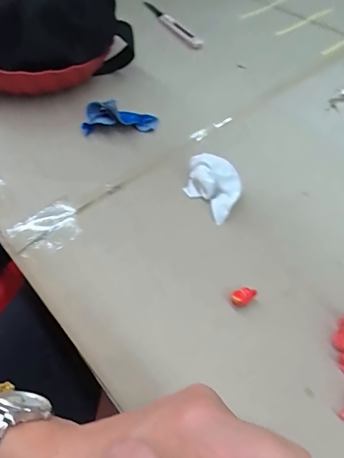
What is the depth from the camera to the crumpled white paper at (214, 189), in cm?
39.4
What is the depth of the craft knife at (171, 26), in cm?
63.8
